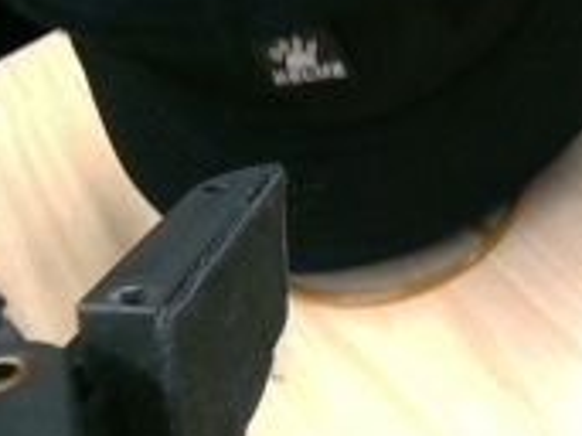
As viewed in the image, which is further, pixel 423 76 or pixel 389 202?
pixel 389 202

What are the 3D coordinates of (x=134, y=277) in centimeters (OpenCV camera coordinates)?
(-1.4, 0.5, 7.5)

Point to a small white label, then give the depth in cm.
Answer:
(301,56), 23.8 cm

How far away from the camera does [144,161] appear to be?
0.336 m

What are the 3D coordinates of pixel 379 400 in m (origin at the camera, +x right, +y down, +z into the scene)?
(0.036, 0.073, 0.304)

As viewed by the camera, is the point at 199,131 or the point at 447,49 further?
the point at 199,131

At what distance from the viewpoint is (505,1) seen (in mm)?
232

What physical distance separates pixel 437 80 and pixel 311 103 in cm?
4.4

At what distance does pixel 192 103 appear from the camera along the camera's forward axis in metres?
0.292

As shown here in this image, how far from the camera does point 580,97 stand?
273 mm

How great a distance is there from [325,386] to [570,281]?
0.367 feet

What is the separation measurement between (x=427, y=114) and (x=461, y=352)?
102mm

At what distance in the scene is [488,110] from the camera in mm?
270

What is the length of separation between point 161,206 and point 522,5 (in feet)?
0.603

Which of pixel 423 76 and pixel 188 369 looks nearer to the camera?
pixel 188 369

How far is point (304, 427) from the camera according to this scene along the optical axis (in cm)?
31.0

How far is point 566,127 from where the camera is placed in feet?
0.926

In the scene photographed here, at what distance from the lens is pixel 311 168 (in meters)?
0.289
